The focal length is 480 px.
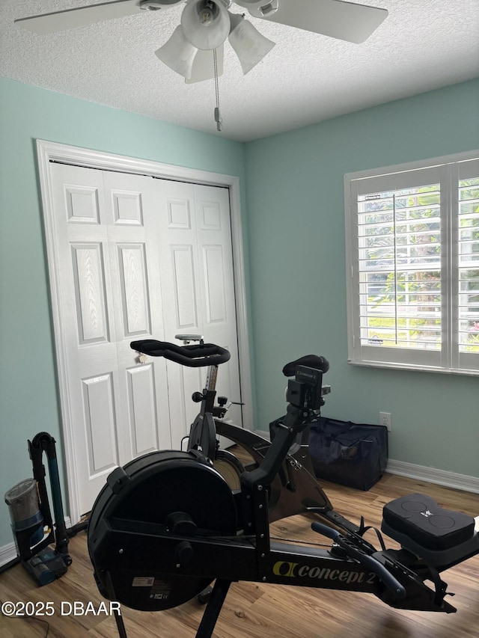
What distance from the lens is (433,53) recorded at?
2.44 m

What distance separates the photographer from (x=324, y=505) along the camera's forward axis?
263 centimetres

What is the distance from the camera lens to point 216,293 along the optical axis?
3816 mm

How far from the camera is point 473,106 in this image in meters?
2.83

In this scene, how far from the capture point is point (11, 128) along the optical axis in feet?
8.19

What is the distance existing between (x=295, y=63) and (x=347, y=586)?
2385 millimetres

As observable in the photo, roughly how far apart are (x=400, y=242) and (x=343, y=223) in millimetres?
469

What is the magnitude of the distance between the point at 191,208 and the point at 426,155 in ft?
5.38

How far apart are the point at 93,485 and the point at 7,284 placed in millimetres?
1310

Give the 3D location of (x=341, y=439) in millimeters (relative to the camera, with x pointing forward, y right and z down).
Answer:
(3211, 681, 803)

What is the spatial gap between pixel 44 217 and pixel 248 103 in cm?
144

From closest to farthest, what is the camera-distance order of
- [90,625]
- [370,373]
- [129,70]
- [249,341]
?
[90,625]
[129,70]
[370,373]
[249,341]

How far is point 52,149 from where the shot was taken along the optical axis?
2.66 metres

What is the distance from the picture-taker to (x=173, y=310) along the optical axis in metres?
3.44

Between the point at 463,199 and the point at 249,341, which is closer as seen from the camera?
the point at 463,199

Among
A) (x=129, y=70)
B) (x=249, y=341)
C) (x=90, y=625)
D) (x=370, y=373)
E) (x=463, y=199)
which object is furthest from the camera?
(x=249, y=341)

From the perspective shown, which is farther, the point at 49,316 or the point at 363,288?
the point at 363,288

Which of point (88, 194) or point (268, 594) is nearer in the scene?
point (268, 594)

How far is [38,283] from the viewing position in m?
2.62

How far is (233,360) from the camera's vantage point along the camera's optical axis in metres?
3.99

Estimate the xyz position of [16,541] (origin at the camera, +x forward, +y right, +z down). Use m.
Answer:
(2.36, -1.09, 1.09)

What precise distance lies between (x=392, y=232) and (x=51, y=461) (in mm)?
2450

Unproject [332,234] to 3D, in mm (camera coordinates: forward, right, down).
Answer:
(3502, 677, -615)
